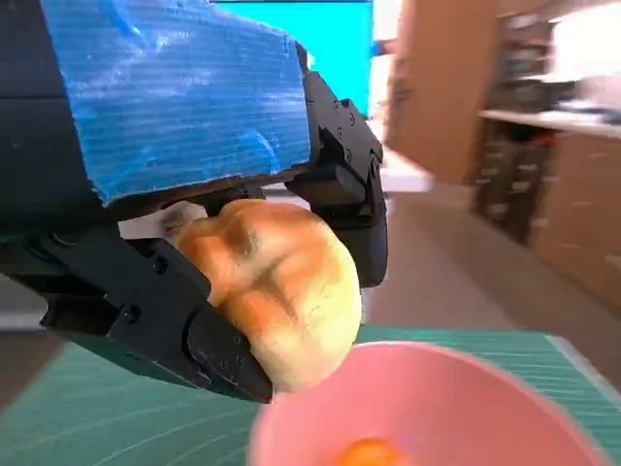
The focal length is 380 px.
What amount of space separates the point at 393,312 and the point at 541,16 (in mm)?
2648

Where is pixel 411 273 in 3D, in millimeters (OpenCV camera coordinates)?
(612, 226, 2275)

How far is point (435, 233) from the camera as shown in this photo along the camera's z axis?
9.575ft

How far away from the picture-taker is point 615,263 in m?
1.925

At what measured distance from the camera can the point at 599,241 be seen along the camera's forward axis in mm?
2030

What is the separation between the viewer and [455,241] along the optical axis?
278.4 centimetres

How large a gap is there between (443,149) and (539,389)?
138.80 inches

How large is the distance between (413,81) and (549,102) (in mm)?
1192

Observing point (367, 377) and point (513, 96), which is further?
point (513, 96)

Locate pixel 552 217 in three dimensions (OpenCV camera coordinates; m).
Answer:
(1.535, -0.110, 2.382)

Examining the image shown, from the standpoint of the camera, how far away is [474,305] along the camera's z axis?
1.959 meters

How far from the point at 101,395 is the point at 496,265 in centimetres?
250.5

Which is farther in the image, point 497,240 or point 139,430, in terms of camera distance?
point 497,240

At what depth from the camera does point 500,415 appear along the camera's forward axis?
0.869 feet

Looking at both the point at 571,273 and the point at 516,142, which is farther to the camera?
the point at 516,142

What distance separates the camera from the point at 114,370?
385 millimetres

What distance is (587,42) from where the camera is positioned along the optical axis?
2604 millimetres
